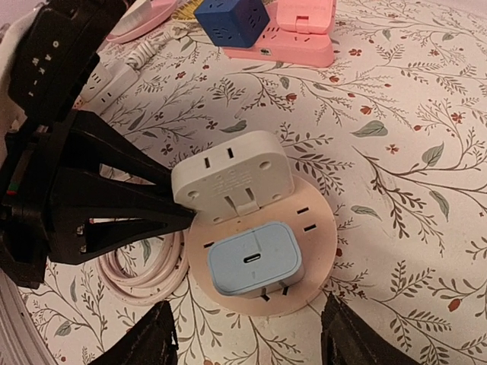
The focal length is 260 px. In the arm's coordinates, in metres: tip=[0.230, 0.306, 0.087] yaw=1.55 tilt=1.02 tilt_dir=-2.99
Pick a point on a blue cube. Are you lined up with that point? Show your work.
Blue cube: at (233, 23)
Spot straight below the gripper: (272, 316)
Error right in the image ≈ -0.011 m
Error up in the image ≈ 0.267 m
Image right, in the arm's axes = (cos(yaw), sin(yaw)) = (cos(1.55), sin(1.55)) = (0.021, 1.000)
Image up, in the arm's axes = (-sin(yaw), cos(yaw)) = (-1.000, 0.021)
Move = error right × image right + error up × image up = -0.011 × (0.021, 1.000) + 0.267 × (-1.000, 0.021) = (-0.267, -0.005) m
Target = tip + move = (0.230, 0.306) + (-0.267, -0.005) = (-0.037, 0.301) m
Distance to move = √((-0.267)² + (-0.005)²) = 0.267 m
Lined up (within 0.02 m)? 0.267 ≥ 0.02, so no
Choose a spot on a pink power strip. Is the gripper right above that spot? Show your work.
Pink power strip: at (278, 45)
Spot straight below the gripper: (272, 316)
Error right in the image ≈ 0.029 m
Error up in the image ≈ 0.265 m
Image right, in the arm's axes = (cos(yaw), sin(yaw)) = (cos(1.55), sin(1.55)) = (0.021, 1.000)
Image up, in the arm's axes = (-sin(yaw), cos(yaw)) = (-1.000, 0.021)
Move = error right × image right + error up × image up = 0.029 × (0.021, 1.000) + 0.265 × (-1.000, 0.021) = (-0.264, 0.035) m
Target = tip + move = (0.230, 0.306) + (-0.264, 0.035) = (-0.034, 0.341) m
Distance to move = √((-0.264)² + 0.035²) = 0.266 m
Lined up (within 0.02 m)? 0.266 ≥ 0.02, so no
